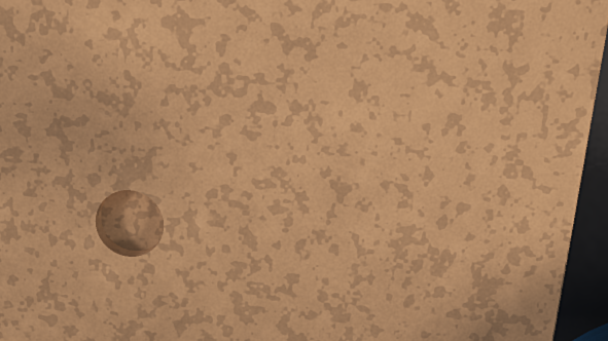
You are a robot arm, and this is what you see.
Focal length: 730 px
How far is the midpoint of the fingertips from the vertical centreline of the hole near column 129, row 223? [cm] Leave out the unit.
5.3
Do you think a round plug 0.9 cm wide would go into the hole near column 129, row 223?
Yes.
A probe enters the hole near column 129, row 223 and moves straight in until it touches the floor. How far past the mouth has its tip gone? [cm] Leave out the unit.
0.5
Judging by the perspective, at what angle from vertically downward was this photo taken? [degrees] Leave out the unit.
11
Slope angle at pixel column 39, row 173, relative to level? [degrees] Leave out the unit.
0
